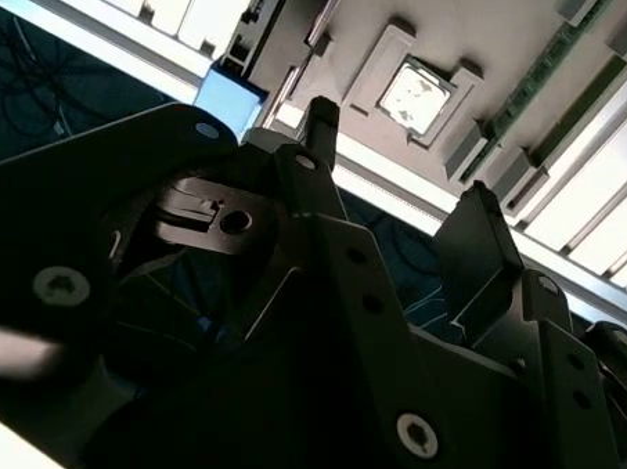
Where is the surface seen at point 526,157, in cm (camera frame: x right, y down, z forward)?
(13.1, -4.8, 32.7)

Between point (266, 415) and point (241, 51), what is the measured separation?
0.14m

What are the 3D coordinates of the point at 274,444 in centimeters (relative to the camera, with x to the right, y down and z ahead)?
(-0.4, 2.5, 6.6)

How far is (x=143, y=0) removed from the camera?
1.057 feet

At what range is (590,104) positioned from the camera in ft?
0.99

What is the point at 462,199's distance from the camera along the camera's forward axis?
15.2cm

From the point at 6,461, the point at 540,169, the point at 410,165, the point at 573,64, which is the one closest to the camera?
the point at 6,461

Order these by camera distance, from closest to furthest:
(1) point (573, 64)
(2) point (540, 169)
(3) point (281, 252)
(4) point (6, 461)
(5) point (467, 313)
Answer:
(4) point (6, 461) < (3) point (281, 252) < (5) point (467, 313) < (1) point (573, 64) < (2) point (540, 169)

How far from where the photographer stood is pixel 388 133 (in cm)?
34.0

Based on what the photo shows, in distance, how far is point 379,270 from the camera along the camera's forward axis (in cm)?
8.9

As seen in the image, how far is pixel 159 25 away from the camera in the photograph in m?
0.33

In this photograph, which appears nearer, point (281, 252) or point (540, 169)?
point (281, 252)

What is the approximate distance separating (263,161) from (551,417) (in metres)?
0.07

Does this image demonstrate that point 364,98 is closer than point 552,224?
Yes

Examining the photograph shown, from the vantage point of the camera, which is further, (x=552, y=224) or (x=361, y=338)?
(x=552, y=224)

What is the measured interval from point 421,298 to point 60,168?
1.48 m

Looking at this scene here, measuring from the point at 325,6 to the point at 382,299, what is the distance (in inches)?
4.43

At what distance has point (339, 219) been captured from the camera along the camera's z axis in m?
0.10

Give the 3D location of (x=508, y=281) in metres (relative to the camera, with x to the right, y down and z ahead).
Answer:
(0.045, 0.011, 0.123)

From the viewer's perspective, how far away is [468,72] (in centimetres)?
30.2

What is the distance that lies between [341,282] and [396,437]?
0.03 m

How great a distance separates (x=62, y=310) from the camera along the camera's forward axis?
0.07m
